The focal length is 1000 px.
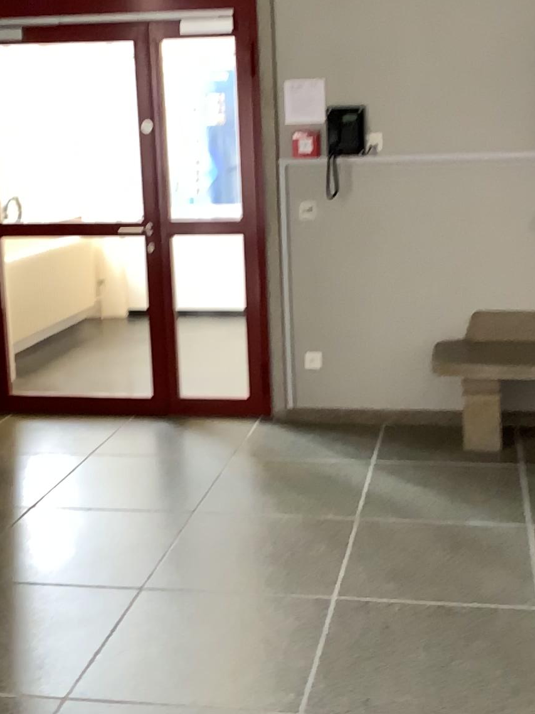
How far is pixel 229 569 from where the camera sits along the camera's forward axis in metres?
3.73

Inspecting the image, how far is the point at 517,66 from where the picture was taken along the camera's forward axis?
15.9 feet

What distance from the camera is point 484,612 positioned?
3333 mm

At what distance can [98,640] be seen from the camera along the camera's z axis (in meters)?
3.28

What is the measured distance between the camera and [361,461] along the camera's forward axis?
485 cm

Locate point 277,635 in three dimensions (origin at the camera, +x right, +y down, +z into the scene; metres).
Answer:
(0.03, 0.88, 3.26)

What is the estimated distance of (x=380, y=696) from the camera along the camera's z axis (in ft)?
9.49

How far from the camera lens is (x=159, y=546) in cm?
396

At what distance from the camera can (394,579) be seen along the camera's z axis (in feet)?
11.8

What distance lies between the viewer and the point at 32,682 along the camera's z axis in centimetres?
307
